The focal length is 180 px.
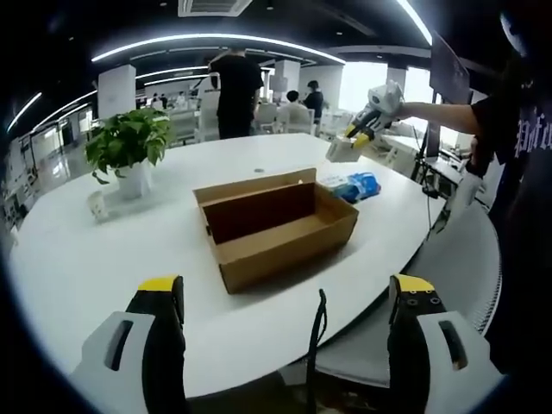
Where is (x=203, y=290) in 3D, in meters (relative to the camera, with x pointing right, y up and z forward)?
(-0.144, -0.162, 0.276)

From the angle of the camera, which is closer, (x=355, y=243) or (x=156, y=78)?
(x=355, y=243)

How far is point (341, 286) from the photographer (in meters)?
0.306

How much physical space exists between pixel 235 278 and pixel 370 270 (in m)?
0.272

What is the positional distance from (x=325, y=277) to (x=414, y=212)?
46.2 centimetres

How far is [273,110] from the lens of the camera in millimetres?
2972

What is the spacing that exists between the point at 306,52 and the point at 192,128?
4468 mm

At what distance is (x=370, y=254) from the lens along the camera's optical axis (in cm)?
37.6

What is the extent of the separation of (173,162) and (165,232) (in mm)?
528

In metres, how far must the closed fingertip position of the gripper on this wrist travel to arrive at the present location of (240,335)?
0.191

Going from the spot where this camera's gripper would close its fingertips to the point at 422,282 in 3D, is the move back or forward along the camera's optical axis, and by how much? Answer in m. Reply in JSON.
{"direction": "back", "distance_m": 0.044}

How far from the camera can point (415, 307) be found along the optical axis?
0.061 meters

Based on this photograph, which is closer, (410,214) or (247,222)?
(247,222)

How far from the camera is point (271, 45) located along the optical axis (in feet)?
12.959

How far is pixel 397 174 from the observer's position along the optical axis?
2.763 ft

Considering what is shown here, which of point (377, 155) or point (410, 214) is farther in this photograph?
point (377, 155)

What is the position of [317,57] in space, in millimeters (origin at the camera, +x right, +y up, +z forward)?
(1162, 4867, 4765)

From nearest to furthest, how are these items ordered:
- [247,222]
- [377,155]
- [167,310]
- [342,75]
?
[167,310] → [247,222] → [377,155] → [342,75]

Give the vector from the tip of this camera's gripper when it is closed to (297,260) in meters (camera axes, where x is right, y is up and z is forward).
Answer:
(0.027, -0.060, 0.200)

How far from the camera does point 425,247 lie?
0.369 meters

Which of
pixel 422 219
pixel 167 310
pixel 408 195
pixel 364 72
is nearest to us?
pixel 167 310

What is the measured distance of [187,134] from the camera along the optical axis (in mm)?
2811

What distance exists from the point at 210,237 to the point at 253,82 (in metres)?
1.594

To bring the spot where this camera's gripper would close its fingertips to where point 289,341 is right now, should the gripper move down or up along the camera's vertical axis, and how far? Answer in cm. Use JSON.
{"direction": "down", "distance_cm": 16.3}

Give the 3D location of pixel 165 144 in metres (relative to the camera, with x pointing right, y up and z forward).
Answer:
(-0.431, 0.201, 0.541)

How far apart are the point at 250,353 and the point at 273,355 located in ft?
0.112

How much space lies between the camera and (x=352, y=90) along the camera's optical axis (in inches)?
186.24
